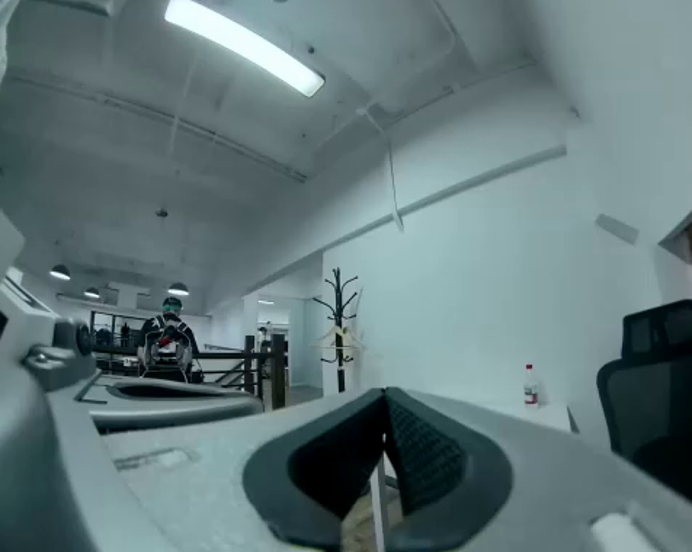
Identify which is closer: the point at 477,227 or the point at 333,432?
the point at 333,432

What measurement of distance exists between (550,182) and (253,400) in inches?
64.23

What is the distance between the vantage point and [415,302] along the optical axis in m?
1.54

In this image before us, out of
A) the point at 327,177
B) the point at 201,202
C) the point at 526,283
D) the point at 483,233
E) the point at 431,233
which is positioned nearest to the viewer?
the point at 526,283

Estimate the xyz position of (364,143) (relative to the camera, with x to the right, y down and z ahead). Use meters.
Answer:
(0.172, -1.560, 2.345)

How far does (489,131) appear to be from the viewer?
47.41 inches

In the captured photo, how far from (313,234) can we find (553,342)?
261.0 centimetres

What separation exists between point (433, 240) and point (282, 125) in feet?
7.60

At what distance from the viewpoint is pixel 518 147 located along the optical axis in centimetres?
103.7

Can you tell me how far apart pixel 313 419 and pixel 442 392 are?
4.905 ft

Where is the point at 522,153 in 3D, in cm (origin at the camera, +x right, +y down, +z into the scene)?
(109.4, -80.2, 101.1)

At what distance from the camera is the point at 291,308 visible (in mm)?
4745

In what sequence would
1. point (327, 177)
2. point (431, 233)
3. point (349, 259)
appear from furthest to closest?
point (327, 177), point (349, 259), point (431, 233)

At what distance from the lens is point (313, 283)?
4.31m

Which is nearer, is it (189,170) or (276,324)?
(189,170)

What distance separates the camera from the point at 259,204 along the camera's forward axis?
13.712 ft

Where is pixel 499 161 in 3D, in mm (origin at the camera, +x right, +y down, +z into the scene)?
(987, -770, 1132)

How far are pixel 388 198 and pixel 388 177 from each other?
231mm

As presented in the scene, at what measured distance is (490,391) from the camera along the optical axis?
1003 mm

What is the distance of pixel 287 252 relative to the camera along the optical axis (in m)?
3.27

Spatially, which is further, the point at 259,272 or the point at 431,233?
the point at 259,272

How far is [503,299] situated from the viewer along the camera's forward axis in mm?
1058

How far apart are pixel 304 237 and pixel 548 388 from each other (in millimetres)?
2910
